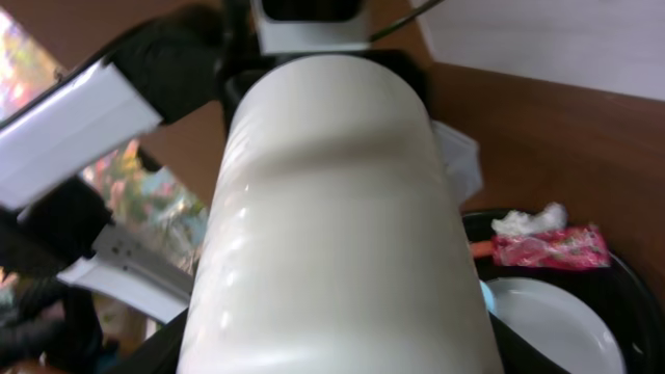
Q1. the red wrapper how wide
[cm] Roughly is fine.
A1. 5

